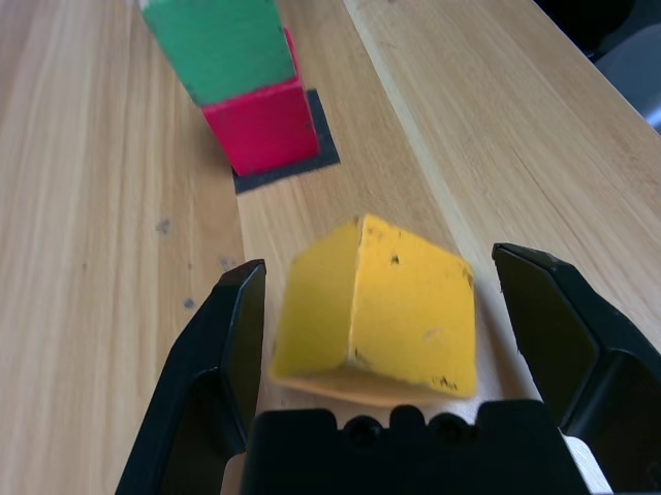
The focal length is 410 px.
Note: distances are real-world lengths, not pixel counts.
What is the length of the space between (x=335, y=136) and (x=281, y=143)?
0.030 metres

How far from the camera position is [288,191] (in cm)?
18.4

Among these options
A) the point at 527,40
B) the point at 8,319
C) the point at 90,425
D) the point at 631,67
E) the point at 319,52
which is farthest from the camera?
the point at 631,67

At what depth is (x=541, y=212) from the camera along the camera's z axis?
15.3cm

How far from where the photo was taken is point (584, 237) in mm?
145

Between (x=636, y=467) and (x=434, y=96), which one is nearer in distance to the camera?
(x=636, y=467)

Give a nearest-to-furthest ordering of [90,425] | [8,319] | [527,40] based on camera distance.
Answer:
[90,425]
[8,319]
[527,40]

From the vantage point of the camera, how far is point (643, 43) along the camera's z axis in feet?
1.130

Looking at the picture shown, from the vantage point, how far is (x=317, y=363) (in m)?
0.104

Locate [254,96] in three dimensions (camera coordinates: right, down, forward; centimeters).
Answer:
(-3.0, -5.9, 15.7)

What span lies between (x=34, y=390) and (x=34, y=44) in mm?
258

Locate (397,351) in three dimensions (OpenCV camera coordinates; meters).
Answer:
(0.017, 0.026, 0.104)

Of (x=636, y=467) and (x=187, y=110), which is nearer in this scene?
(x=636, y=467)

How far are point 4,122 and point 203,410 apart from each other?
26.7cm

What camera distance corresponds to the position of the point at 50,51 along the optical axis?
0.916 feet

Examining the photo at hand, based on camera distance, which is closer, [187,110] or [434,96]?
[434,96]

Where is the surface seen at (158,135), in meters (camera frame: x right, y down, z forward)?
(-0.093, -0.061, 0.218)

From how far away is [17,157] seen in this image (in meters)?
0.229

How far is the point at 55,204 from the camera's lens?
0.672ft

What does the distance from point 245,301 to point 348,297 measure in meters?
0.026

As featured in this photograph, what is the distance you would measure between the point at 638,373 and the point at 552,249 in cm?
8.3

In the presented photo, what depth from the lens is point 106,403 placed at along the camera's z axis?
14.7 cm

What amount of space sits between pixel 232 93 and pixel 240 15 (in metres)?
0.029
